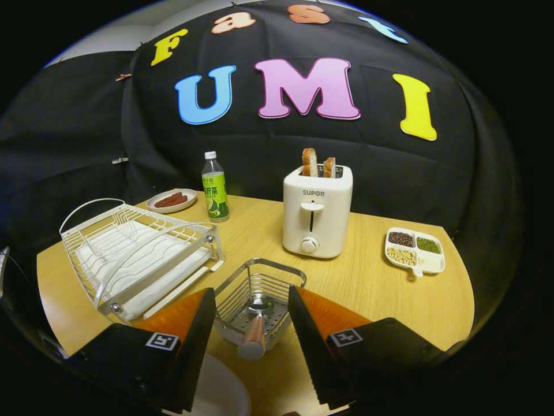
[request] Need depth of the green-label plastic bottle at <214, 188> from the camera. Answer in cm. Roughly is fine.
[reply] Looks like 45cm.
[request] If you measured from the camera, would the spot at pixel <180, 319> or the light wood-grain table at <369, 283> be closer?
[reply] Looks like the spot at pixel <180, 319>.
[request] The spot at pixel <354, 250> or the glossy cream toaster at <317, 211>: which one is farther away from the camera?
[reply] The spot at pixel <354, 250> is the more distant one.
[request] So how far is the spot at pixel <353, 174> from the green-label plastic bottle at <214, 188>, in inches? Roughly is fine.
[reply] Straight line: 17in.
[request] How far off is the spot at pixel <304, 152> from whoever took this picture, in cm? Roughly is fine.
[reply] 36cm from the camera.
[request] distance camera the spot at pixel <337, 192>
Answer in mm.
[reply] It's roughly 284mm from the lens.
